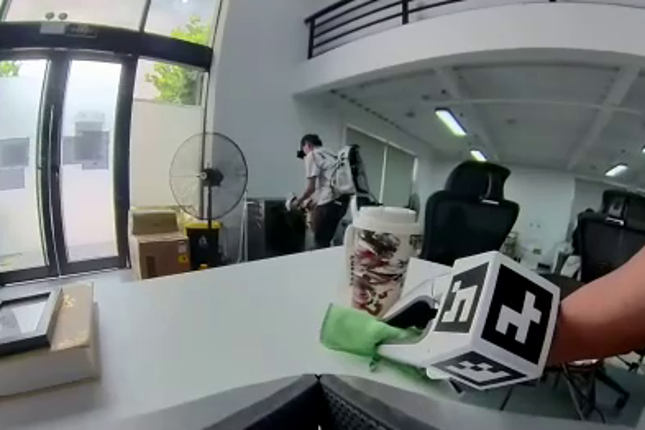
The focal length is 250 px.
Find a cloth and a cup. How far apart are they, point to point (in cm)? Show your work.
Cloth: pixel (352, 329), depth ≈ 29.9 cm
Cup: pixel (383, 255), depth ≈ 30.6 cm
Gap across the image ≈ 10.0 cm
Depth gap = 30.6 − 29.9 = 0.7 cm
Distance = √(gap across the image² + depth gap²) = √(10.0² + 0.7²) = 10.0 cm
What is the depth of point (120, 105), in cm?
203.2
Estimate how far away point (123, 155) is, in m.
2.210
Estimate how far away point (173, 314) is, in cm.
37.9
